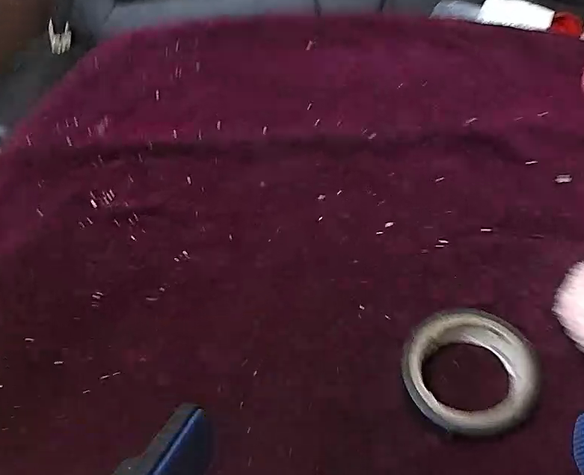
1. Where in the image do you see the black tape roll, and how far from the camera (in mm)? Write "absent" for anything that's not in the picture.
(469,371), 184 millimeters
